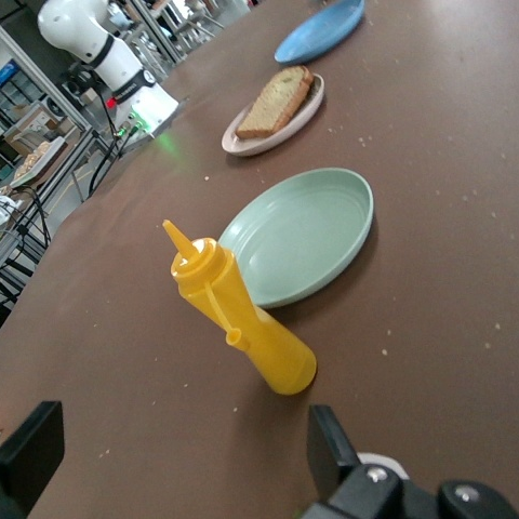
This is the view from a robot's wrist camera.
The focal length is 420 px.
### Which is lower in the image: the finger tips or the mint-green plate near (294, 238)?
the finger tips

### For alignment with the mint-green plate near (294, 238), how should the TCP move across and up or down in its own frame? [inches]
right: 4.0 inches, up: 1.9 inches

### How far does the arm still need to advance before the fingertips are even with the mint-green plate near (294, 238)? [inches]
~12.5 inches

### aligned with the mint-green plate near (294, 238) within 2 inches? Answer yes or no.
no

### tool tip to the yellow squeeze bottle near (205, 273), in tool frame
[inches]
right: 0.2 inches, up: 1.6 inches, forward: 4.5 inches

